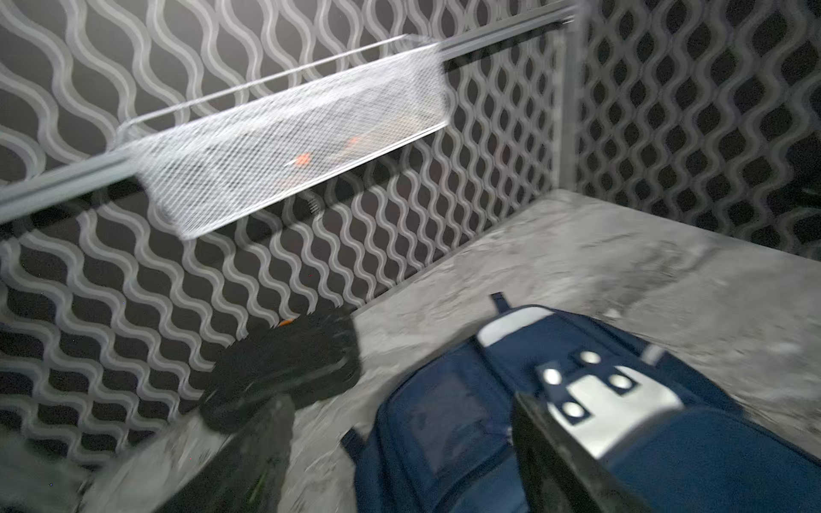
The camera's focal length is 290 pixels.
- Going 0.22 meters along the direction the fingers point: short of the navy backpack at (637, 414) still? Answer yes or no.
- no
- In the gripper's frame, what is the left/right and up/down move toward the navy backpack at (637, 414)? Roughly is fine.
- Shift 21 centimeters right and 16 centimeters down.
